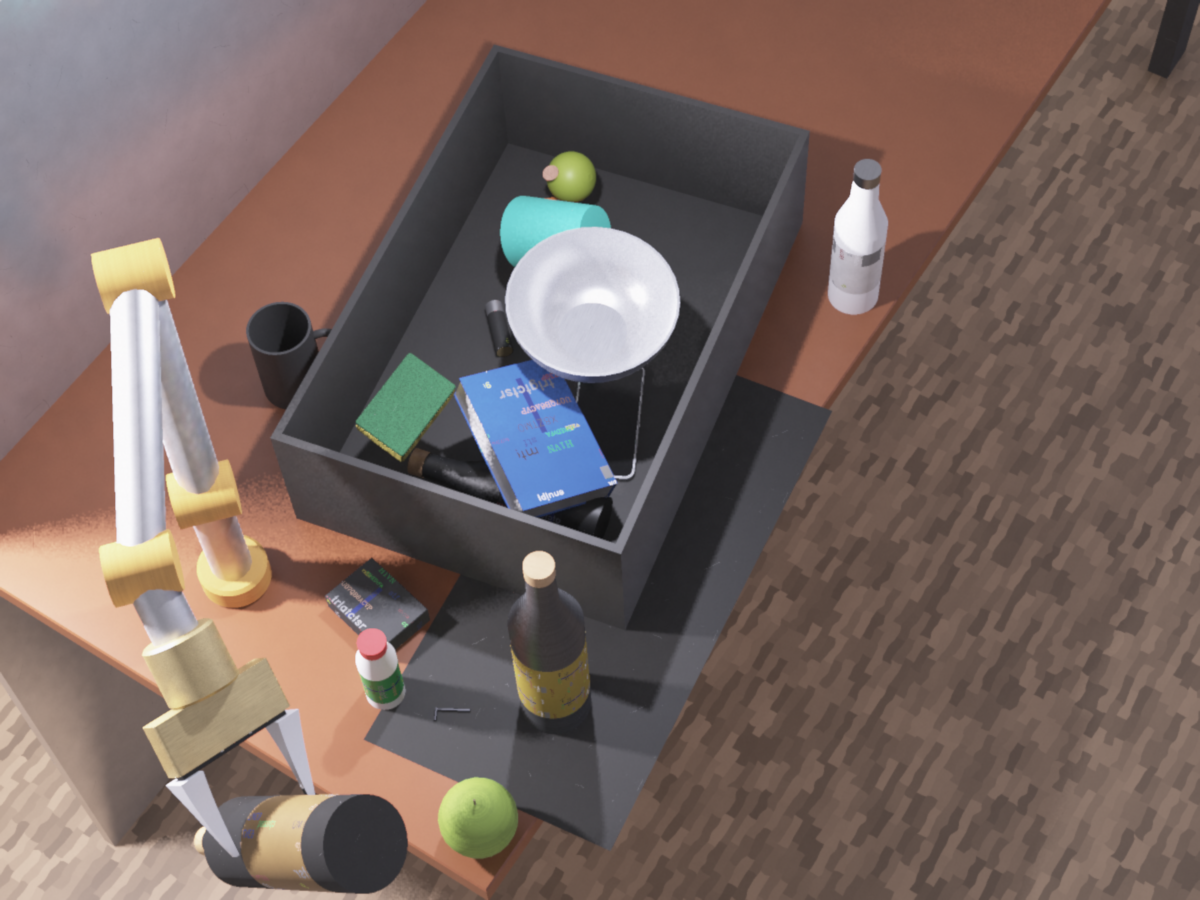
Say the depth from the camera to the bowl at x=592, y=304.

229 centimetres.

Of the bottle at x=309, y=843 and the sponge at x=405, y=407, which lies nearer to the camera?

The bottle.

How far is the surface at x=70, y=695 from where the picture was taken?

273 centimetres.

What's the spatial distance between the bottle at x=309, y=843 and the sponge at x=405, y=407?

56 centimetres.

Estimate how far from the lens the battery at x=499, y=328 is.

239 centimetres.

